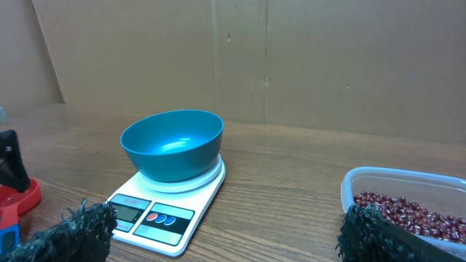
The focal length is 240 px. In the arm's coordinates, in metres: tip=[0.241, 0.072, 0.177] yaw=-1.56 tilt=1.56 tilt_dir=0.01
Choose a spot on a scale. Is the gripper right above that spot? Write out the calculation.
Scale: at (161, 207)
Going straight down, the gripper lands: below the picture
Offset right in the picture ≈ -0.110 m
Offset up in the picture ≈ 0.188 m
Picture right, in the arm's axes = (cos(yaw), sin(yaw)) = (cos(-1.56), sin(-1.56)) = (0.011, -1.000)
Picture up, in the arm's axes = (-sin(yaw), cos(yaw)) = (1.000, 0.011)
Move = offset right × picture right + offset up × picture up = -0.110 × (0.011, -1.000) + 0.188 × (1.000, 0.011) = (0.187, 0.112) m
Target = tip + move = (0.241, 0.072) + (0.187, 0.112) = (0.428, 0.184) m
Length of the move = √(0.187² + 0.112²) = 0.218 m
Lined up (within 0.02 m)? 0.218 ≥ 0.02, so no
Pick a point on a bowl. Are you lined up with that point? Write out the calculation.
Bowl: at (170, 142)
Going straight down, the gripper lands: below the picture
Offset right in the picture ≈ -0.127 m
Offset up in the picture ≈ 0.336 m
Picture right, in the arm's axes = (cos(yaw), sin(yaw)) = (cos(-1.56), sin(-1.56)) = (0.011, -1.000)
Picture up, in the arm's axes = (-sin(yaw), cos(yaw)) = (1.000, 0.011)
Move = offset right × picture right + offset up × picture up = -0.127 × (0.011, -1.000) + 0.336 × (1.000, 0.011) = (0.335, 0.131) m
Target = tip + move = (0.241, 0.072) + (0.335, 0.131) = (0.576, 0.203) m
Length of the move = √(0.335² + 0.131²) = 0.360 m
Lined up (within 0.02 m)? 0.360 ≥ 0.02, so no
